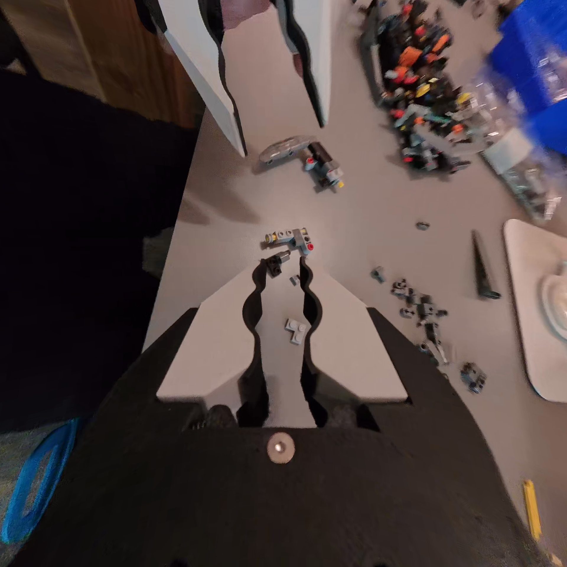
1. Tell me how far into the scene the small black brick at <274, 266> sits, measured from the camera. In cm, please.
About 19.7 centimeters from the camera.
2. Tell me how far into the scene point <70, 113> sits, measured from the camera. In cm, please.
About 26.1 centimeters from the camera.
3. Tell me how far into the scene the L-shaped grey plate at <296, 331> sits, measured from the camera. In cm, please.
About 19.2 centimeters from the camera.
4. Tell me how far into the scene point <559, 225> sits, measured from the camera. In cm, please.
About 36.6 centimeters from the camera.
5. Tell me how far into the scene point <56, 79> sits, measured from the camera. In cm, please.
About 92.8 centimeters from the camera.
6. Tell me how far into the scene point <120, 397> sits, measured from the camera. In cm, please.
About 6.2 centimeters from the camera.
